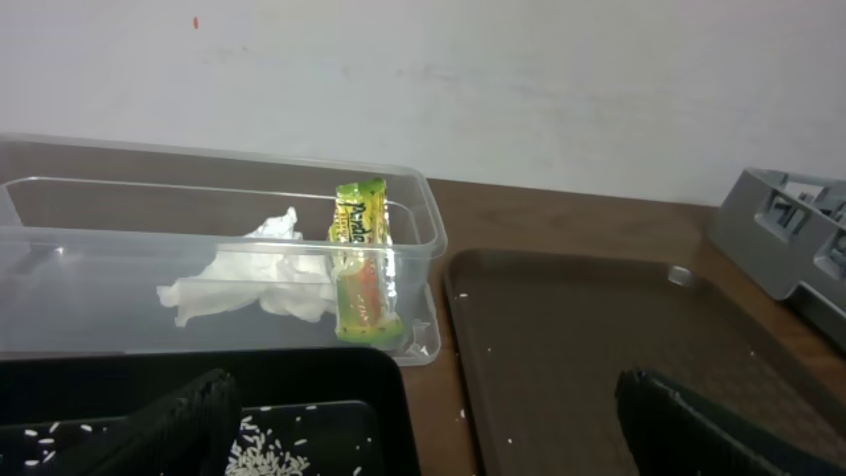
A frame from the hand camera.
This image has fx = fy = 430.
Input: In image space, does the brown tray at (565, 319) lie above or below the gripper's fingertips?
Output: above
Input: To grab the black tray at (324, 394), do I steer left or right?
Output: left
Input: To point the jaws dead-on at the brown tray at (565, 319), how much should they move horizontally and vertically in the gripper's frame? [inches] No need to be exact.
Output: right 5, down 6
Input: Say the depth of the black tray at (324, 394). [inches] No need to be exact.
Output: 11
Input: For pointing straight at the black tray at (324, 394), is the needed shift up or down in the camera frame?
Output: down
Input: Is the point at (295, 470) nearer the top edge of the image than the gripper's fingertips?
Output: no
